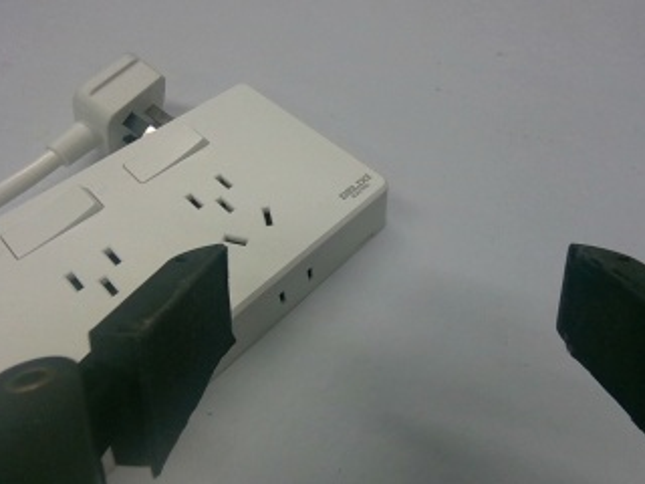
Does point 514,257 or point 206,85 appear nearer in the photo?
point 514,257

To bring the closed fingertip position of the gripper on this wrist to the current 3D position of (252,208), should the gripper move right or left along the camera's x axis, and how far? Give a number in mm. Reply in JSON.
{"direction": "left", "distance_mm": 41}

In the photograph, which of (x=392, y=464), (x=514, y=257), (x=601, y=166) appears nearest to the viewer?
(x=392, y=464)

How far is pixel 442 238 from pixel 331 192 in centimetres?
5.0

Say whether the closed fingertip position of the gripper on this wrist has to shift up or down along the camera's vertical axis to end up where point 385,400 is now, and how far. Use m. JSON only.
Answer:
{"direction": "down", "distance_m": 0.044}

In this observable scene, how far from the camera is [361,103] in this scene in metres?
0.220

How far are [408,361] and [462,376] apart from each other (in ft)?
0.060

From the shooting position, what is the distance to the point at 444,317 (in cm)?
15.3

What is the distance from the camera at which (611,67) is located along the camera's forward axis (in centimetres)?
23.4

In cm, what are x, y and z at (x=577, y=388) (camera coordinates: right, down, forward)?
(8.3, 4.8, 13.7)

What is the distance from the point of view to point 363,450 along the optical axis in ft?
0.427

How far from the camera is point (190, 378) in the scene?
3.16 inches

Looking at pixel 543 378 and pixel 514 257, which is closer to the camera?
pixel 543 378

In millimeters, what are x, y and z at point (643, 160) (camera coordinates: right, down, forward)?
(151, -38, 193)

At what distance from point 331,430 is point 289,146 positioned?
0.336ft

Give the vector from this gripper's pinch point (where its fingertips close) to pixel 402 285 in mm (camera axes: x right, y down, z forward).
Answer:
(13, 10, 50)

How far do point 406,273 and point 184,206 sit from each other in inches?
3.27

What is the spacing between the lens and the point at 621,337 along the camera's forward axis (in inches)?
2.96

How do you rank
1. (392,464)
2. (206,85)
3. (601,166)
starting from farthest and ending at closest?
(206,85)
(601,166)
(392,464)

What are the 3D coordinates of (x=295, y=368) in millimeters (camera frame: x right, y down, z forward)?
(-9, 42, 145)

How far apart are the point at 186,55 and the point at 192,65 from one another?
10mm

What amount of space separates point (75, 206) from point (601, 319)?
0.157m

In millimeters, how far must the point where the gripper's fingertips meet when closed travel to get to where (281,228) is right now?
49

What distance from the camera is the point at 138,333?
6.6 centimetres

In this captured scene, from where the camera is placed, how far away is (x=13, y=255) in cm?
14.5

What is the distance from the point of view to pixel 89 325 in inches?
5.14

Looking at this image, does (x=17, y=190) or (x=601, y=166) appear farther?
(x=601, y=166)
